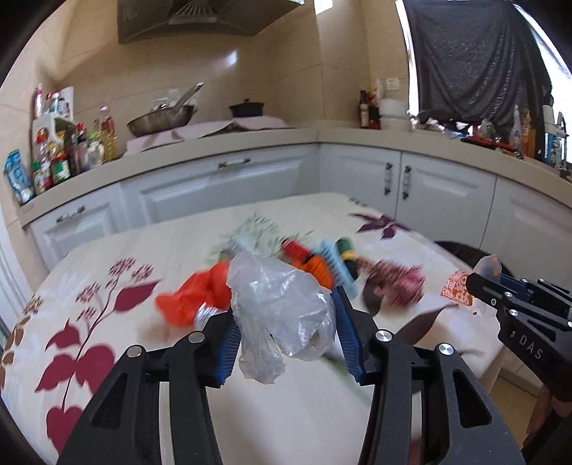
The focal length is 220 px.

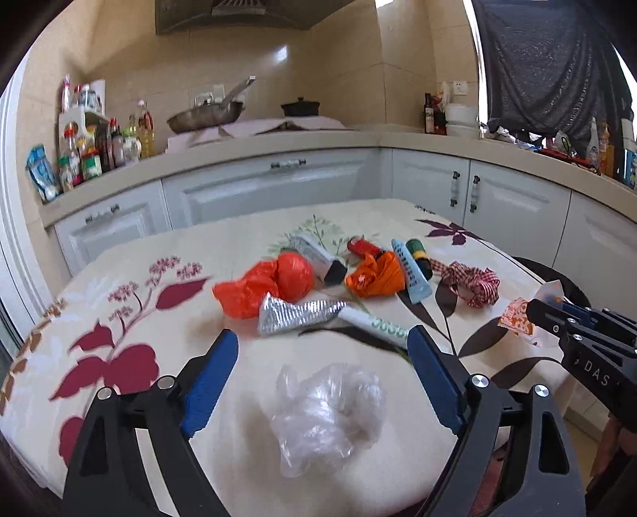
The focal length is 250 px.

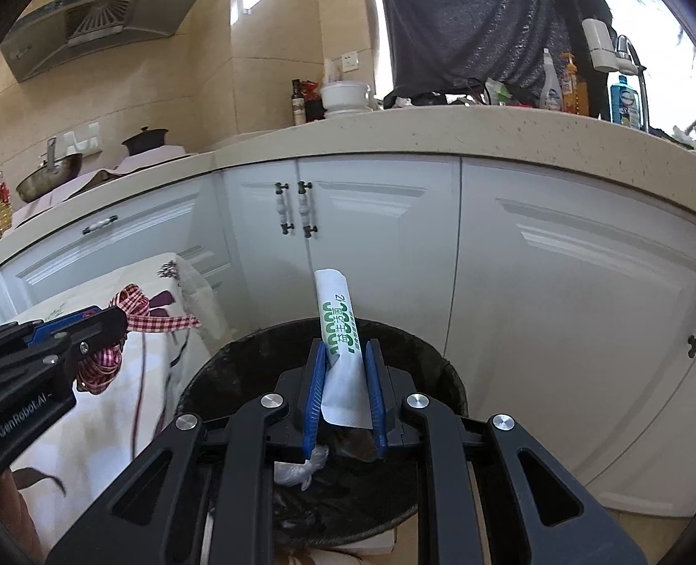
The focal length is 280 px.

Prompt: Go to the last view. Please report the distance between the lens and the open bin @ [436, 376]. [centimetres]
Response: 25.6 centimetres

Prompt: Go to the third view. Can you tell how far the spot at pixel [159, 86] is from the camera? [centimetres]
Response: 85.6 centimetres

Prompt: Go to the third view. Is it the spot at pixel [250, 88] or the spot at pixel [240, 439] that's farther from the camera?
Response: the spot at pixel [250, 88]

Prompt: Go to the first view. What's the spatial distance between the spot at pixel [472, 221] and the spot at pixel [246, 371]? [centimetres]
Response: 72.0 centimetres

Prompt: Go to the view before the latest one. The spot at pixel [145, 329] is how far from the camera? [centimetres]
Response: 19.8 centimetres

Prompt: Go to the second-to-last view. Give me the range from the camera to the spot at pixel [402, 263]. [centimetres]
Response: 25.3 centimetres

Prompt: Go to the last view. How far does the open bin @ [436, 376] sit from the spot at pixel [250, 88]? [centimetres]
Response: 104.8 centimetres

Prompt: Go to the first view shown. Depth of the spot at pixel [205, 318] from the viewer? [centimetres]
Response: 17.5 centimetres

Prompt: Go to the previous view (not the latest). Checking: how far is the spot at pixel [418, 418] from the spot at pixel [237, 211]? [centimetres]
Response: 71.1 centimetres

